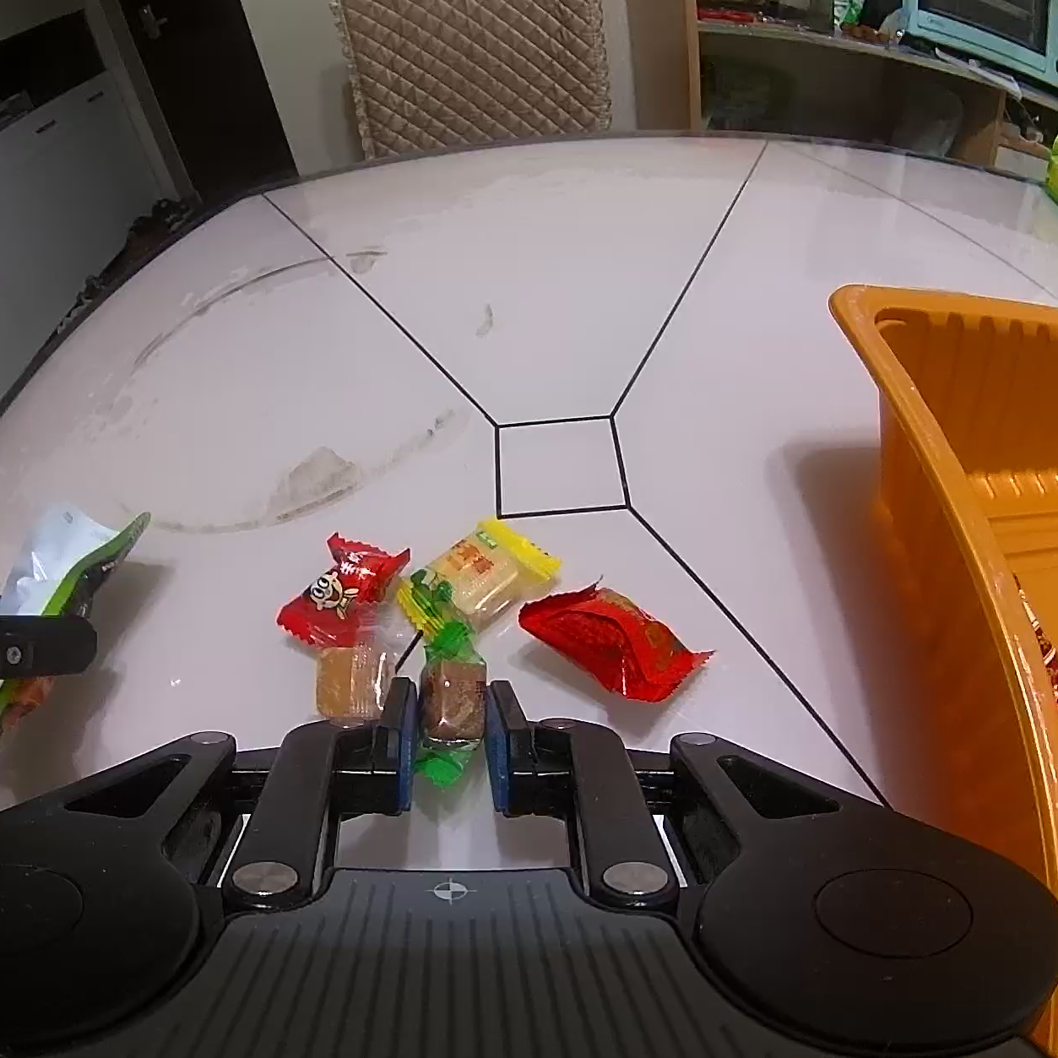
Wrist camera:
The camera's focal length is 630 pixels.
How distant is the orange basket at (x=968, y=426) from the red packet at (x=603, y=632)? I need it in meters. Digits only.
0.162
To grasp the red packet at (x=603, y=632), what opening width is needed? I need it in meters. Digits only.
0.021
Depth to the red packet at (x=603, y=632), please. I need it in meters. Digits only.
0.160
